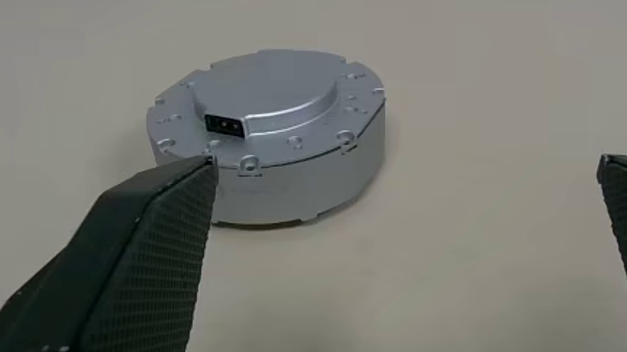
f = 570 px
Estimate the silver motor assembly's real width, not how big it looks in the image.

~8.6 cm

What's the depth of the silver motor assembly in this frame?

~20.0 cm

